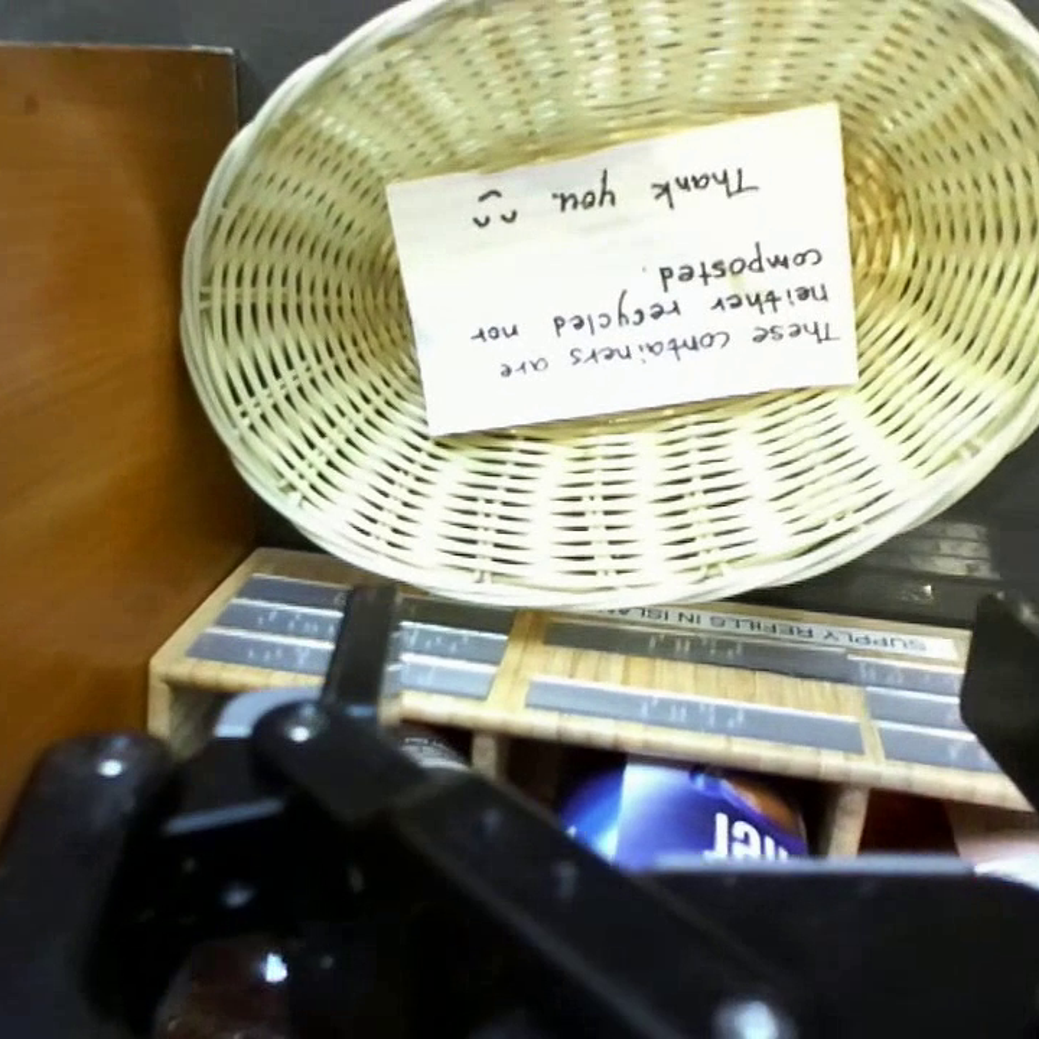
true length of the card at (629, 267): 12.6 centimeters
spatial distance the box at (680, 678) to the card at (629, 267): 11.9 centimeters
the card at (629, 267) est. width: 7.5 centimeters
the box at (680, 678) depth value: 29.9 centimeters
